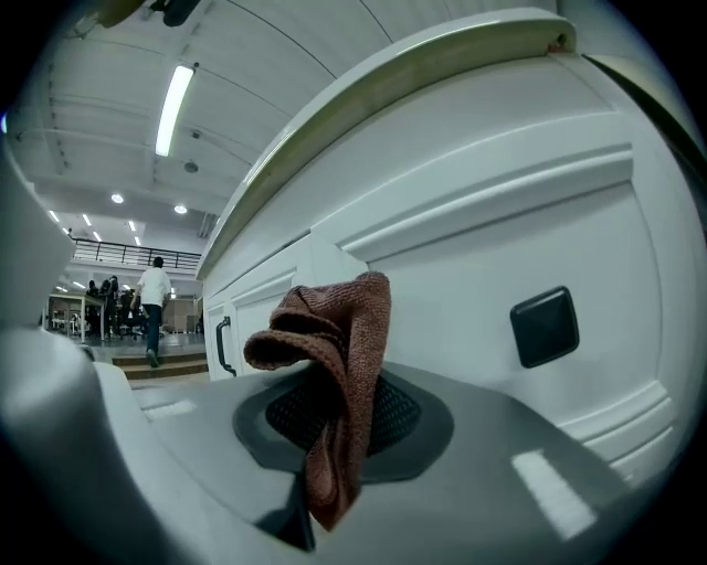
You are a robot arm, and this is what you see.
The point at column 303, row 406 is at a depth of seven centimetres.
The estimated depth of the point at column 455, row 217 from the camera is eight centimetres.
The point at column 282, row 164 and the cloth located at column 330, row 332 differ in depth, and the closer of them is the cloth located at column 330, row 332.
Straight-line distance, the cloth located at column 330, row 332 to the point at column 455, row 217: nine centimetres.
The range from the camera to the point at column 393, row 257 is eleven centimetres.
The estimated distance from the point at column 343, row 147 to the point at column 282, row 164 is eight centimetres.
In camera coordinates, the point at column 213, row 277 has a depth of forty-two centimetres.
